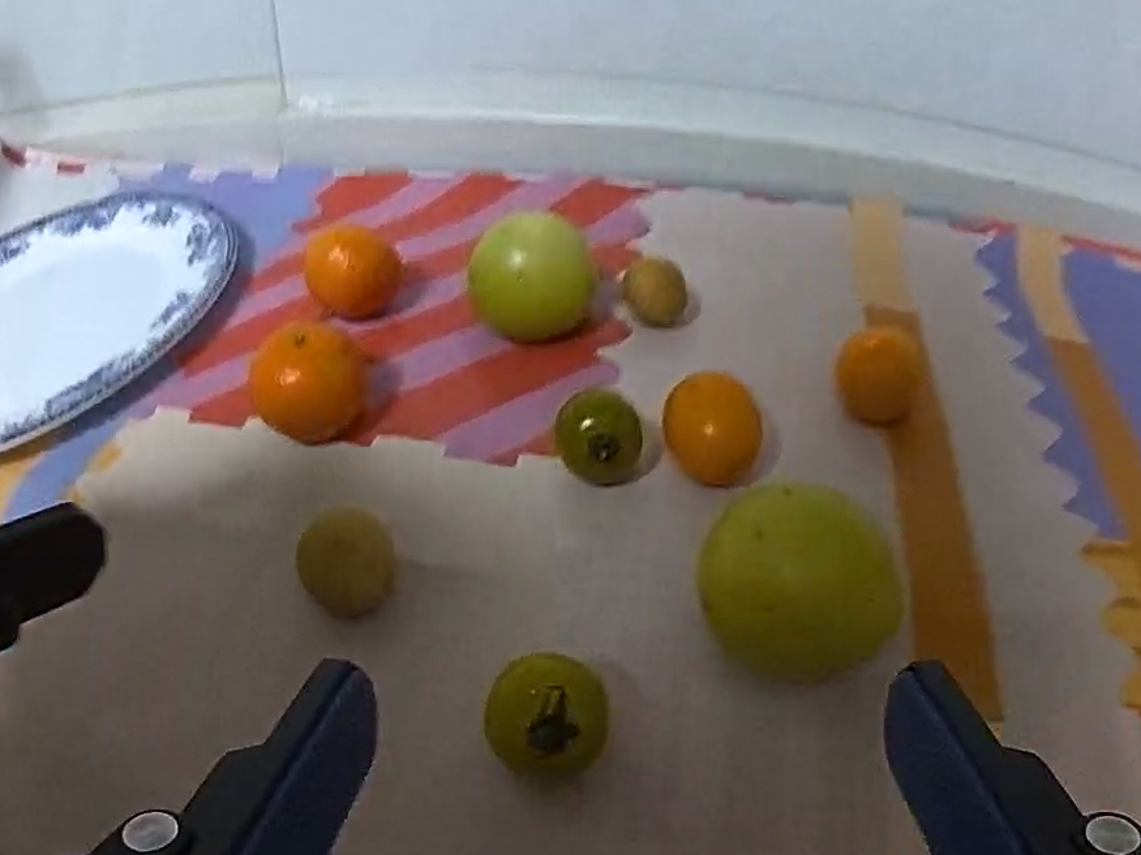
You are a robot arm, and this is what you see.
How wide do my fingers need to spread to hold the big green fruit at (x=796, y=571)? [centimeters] 4.6
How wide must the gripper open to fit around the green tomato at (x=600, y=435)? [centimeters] 2.7
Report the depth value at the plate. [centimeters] 32.2
